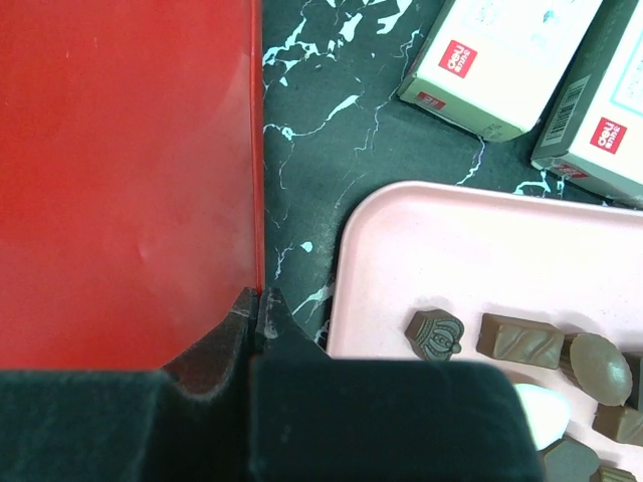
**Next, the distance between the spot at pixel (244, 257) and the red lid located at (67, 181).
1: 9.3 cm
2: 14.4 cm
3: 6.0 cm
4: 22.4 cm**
1

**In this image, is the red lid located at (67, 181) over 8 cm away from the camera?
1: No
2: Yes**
2

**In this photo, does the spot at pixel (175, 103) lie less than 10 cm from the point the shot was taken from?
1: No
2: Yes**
1

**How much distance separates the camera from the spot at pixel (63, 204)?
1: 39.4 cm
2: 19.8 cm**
2

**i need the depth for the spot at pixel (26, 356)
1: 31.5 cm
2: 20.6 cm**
2

